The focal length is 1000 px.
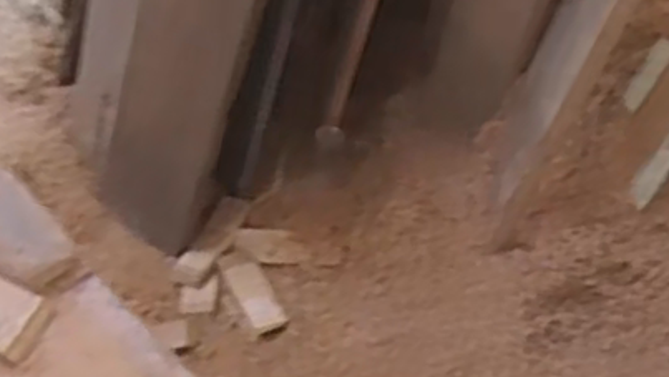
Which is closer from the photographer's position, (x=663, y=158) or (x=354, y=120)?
(x=663, y=158)

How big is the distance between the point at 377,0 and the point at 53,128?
0.705 metres

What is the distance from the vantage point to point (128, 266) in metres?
1.527

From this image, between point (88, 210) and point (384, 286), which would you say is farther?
point (88, 210)

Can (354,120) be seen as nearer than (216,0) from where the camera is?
No

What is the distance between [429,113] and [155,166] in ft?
1.305

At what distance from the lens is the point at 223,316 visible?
1414 millimetres

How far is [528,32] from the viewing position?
46.44 inches

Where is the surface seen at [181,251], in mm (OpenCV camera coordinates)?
(-219, 93, 1487)

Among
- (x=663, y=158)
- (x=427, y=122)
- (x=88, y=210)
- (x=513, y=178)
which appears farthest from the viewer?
(x=88, y=210)

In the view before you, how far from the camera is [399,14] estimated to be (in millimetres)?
1356

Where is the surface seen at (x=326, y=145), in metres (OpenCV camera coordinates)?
(-0.010, -0.061, 1.454)

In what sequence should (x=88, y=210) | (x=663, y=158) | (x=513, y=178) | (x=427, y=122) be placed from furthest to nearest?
1. (x=88, y=210)
2. (x=427, y=122)
3. (x=513, y=178)
4. (x=663, y=158)

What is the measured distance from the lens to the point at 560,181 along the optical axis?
1181mm

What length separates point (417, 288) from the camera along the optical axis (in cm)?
131.2

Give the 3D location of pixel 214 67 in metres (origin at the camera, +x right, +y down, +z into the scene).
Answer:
(-0.146, -0.150, 1.290)

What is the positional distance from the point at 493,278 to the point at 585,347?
14.5 cm

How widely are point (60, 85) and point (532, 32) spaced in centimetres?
96.9

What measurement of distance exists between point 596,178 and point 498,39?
0.207 m

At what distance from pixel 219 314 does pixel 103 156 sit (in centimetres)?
34.2

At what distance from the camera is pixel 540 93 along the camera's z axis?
1.175 m

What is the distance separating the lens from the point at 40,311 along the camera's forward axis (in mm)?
763

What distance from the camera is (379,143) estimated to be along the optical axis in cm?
143.1
